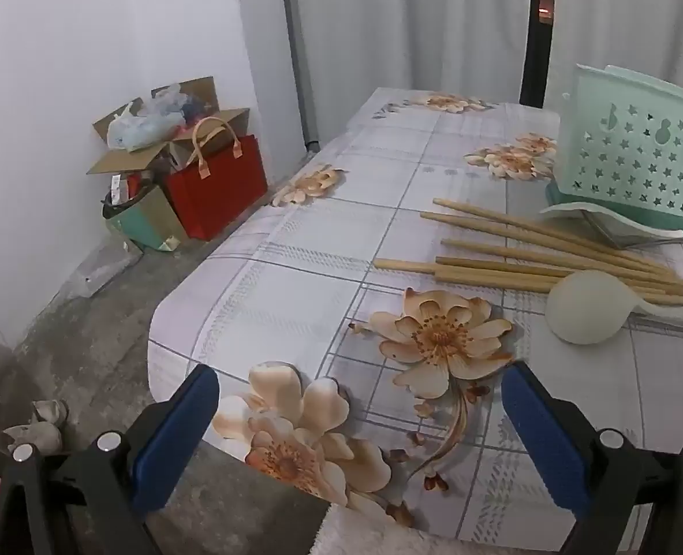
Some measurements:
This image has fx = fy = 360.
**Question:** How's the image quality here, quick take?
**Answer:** Soft and slightly grainy, dull lighting

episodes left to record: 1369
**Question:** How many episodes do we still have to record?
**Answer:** 1369 episodes

**Question:** Work out how far pixel [370, 409] is from the camera's viewpoint.
**Answer:** Roughly 185 millimetres

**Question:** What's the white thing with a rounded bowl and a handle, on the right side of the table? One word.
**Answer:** Spoon

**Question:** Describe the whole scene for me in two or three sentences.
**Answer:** A gripper with blue pads is held over a table covered in a plaid cloth with large flower prints. Chopsticks, a white spoon and a pale green perforated basket sit on the right side of the table. On the concrete floor to the left there's a red bag next to an open cardboard box with plastic bags in it.

